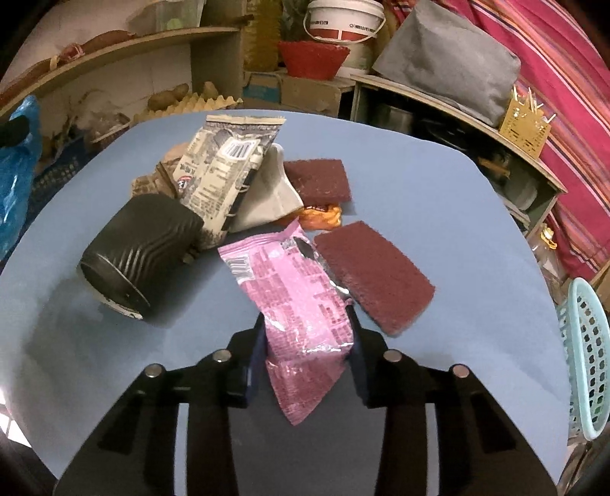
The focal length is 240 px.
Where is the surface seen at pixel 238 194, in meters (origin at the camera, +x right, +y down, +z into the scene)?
(-0.047, -0.039, 0.154)

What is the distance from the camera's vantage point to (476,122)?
0.441 meters

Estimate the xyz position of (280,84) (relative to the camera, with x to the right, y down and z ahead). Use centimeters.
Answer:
(-7.8, -50.0, 57.7)

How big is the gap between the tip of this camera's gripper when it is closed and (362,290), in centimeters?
3.8

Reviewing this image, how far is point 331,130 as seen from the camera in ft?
1.081

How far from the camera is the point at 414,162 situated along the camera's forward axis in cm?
29.5

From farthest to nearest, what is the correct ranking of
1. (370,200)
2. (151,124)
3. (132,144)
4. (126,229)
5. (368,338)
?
(151,124) → (132,144) → (370,200) → (126,229) → (368,338)

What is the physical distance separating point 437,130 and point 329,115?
382 millimetres

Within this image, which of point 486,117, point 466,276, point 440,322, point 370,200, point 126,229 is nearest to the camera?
point 126,229

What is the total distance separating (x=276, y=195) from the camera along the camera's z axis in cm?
17.3

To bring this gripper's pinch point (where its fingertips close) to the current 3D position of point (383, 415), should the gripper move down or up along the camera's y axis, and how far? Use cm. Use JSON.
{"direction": "down", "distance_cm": 5.5}

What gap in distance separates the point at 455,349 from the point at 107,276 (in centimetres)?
22.1

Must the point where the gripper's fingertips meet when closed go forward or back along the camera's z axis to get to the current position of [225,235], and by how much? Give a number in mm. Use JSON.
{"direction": "forward", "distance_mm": 33}

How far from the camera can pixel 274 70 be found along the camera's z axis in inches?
28.18

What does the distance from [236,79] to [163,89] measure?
29.0 cm

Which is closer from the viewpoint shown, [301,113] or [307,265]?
[307,265]

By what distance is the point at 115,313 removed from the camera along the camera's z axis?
12.3 centimetres

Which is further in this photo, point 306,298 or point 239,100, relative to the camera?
point 239,100

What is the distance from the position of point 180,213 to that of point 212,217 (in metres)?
0.026

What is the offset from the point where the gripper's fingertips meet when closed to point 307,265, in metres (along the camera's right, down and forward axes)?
(0.000, -0.028, 0.005)

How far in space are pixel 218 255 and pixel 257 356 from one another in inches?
3.96

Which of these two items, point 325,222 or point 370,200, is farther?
point 370,200

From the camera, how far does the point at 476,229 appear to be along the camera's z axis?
0.703ft

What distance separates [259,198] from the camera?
0.172 metres

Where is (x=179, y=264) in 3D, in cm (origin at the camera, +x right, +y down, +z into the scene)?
(-9.3, 1.1, 15.5)

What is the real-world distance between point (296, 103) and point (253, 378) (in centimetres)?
70.5

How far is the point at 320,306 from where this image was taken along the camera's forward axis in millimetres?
111
